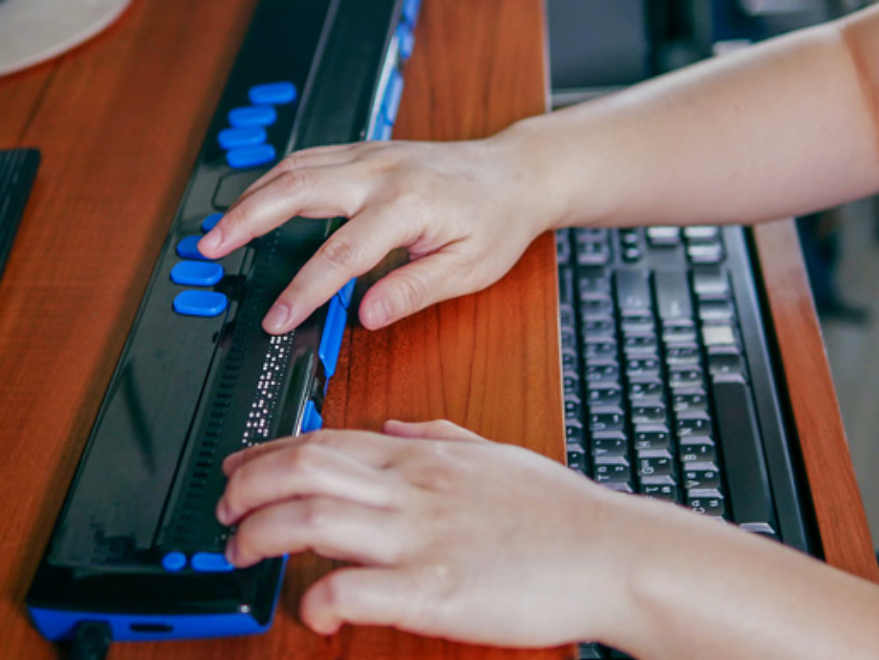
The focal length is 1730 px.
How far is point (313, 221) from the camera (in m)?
0.925
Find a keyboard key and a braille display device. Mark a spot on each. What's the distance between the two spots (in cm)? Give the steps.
Keyboard key: pixel (743, 457), depth ≈ 91.9 cm
Braille display device: pixel (218, 315), depth ≈ 87.2 cm
Difference across the image ≈ 28.6 cm
Depth difference = 91.9 - 87.2 = 4.7 cm
Total distance = √(difference across the image² + depth difference²) = √(28.6² + 4.7²) = 29.0 cm
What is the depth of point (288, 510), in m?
0.750
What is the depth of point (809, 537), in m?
0.884
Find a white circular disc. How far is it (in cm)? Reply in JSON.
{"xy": [17, 23], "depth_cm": 117.9}
